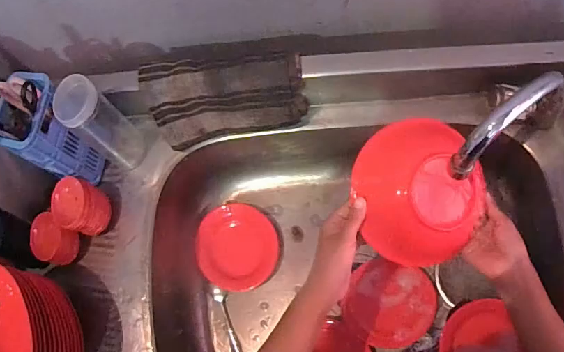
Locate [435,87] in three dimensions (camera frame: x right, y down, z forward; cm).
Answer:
(19.5, -11.2, 51.3)

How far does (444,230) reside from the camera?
1.454 feet

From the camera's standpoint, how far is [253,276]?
0.696 meters

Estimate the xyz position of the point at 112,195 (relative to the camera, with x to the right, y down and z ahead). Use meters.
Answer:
(-0.258, 0.039, 0.615)

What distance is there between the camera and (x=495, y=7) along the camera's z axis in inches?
20.60

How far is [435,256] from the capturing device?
46.3 cm

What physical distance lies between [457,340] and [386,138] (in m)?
0.347

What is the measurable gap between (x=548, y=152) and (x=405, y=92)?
22.2 centimetres

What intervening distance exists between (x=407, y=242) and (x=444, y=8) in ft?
1.098

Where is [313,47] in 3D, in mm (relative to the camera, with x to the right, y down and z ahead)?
(44, -191, 624)

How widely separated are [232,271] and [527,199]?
49.4cm

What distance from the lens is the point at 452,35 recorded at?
59.7 centimetres

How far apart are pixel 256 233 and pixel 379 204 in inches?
11.80

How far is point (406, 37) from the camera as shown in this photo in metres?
0.613

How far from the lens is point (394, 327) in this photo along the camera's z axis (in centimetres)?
61.1

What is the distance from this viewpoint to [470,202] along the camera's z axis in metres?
0.429

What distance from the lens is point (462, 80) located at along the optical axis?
1.608 feet
